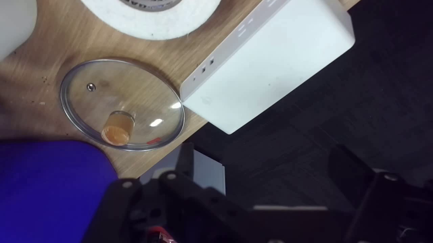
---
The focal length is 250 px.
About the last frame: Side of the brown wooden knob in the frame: left.
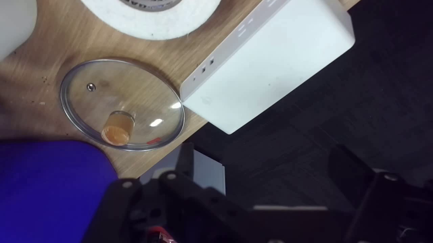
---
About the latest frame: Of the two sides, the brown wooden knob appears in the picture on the left.
